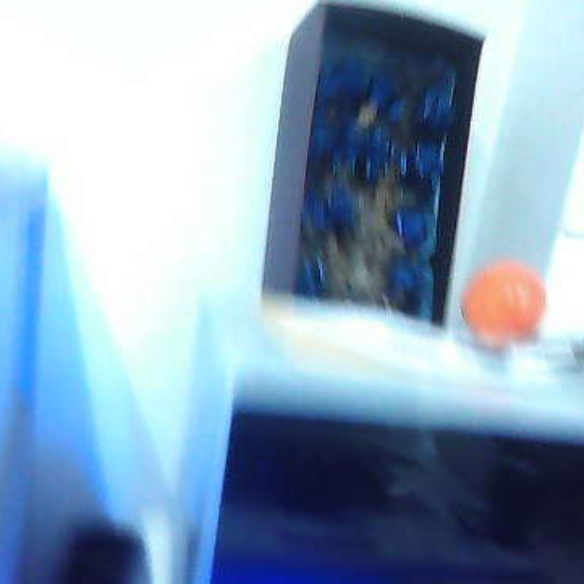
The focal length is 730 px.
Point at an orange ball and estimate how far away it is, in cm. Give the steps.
Position in the image: (503, 300)
Opposite edges: (468, 289), (541, 318)
Apparent size = √((541 - 468)² + (318 - 289)²) = 79 px
Real size ≈ 7.1 cm
Distance = focal length × real size / apparent size = 730 × 7.1 / 79 = 65.6 cm
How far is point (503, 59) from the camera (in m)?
1.013
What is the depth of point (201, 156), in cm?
95.4
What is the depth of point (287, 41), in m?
0.938
